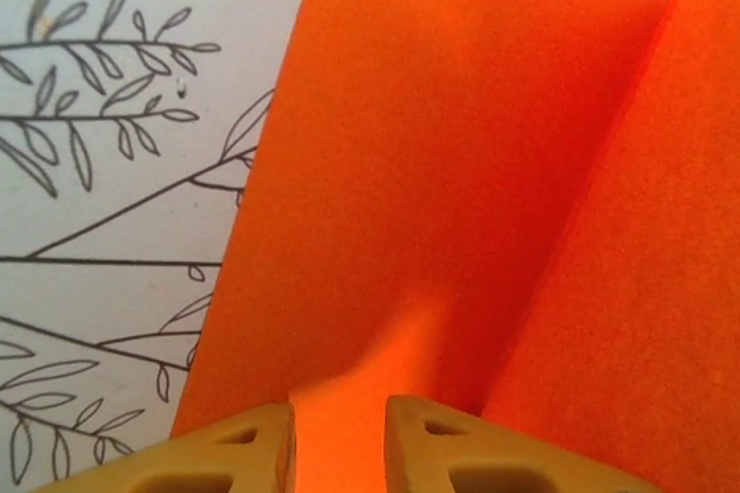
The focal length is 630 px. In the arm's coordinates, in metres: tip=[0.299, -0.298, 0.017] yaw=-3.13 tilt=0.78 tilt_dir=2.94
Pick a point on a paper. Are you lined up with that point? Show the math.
Paper: pixel (461, 132)
Where the gripper would land if lowered straight down: (327, 418)
Gap right in the picture ≈ 0.025 m
Gap up in the picture ≈ 0.040 m
Picture right, in the arm's axes = (cos(yaw), sin(yaw)) = (cos(-3.13), sin(-3.13)) = (-1.000, -0.012)
Picture up, in the arm's axes = (-sin(yaw), cos(yaw)) = (0.012, -1.000)
Move = gap right × picture right + gap up × picture up = 0.025 × (-1.000, -0.012) + 0.040 × (0.012, -1.000) = (-0.025, -0.040) m
Target = tip + move = (0.299, -0.298) + (-0.025, -0.040) = (0.274, -0.338) m
Distance to move = √((-0.025)² + (-0.040)²) = 0.047 m
Lined up (within 0.02 m)? 0.047 ≥ 0.02, so no
